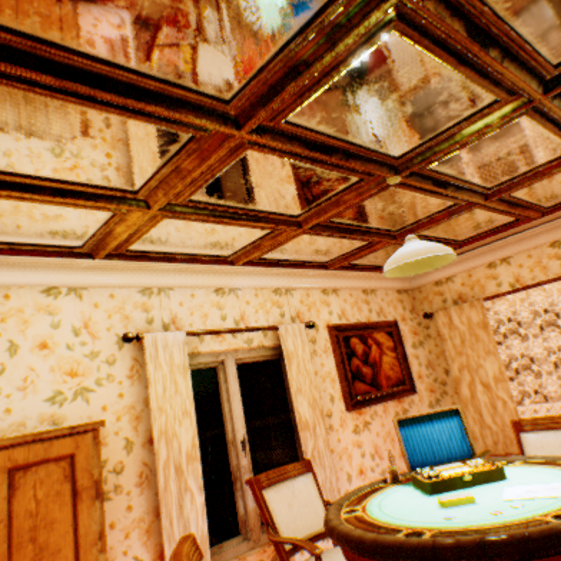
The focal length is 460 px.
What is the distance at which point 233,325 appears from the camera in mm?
4709

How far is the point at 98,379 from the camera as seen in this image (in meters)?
3.67

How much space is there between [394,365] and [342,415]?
4.14 ft

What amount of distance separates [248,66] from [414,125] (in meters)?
1.22

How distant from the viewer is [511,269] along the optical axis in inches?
239

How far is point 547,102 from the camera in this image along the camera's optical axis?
261 centimetres

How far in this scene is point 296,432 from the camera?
4.99 m

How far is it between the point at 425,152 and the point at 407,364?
3.96 m

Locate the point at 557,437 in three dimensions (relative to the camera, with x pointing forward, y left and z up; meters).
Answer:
(3.81, -2.18, -1.21)

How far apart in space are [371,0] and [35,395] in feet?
10.8

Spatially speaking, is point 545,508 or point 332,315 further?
point 332,315

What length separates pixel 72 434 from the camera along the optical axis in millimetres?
2833

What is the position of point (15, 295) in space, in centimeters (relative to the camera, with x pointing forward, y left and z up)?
(343, 201, -10)

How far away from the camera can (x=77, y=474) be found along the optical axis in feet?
9.10

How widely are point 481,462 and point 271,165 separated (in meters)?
2.25

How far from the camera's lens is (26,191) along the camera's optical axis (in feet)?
8.06

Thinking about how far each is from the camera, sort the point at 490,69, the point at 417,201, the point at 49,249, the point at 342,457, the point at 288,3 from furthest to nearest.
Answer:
1. the point at 342,457
2. the point at 417,201
3. the point at 49,249
4. the point at 490,69
5. the point at 288,3

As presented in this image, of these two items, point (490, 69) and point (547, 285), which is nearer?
point (490, 69)

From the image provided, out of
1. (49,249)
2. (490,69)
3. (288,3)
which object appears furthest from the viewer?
(49,249)

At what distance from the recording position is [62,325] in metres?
3.60

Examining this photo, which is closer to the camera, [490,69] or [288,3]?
[288,3]

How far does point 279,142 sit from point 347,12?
859mm

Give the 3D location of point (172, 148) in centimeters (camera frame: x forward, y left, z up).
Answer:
(240, 59, 72)
